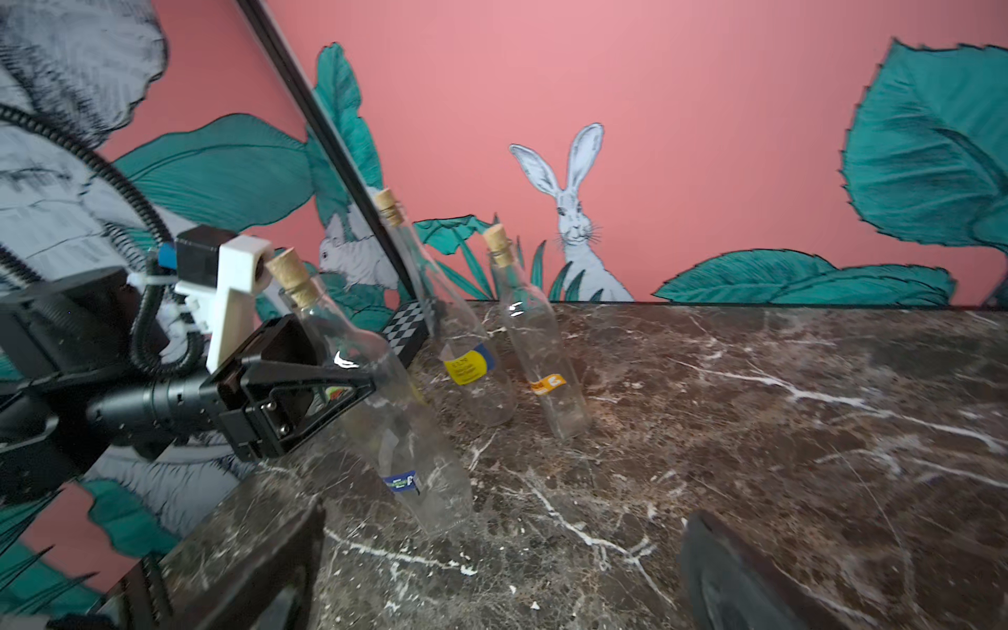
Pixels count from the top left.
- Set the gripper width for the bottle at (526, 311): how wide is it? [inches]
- The bottle at (526, 311): about 2.1 in.
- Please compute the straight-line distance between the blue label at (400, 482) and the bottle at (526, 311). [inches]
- Close to 7.5 in.
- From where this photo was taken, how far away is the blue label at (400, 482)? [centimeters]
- I'd estimate 31.2 cm.
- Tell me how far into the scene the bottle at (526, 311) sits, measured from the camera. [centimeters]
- It's roughly 36.7 cm from the lens.
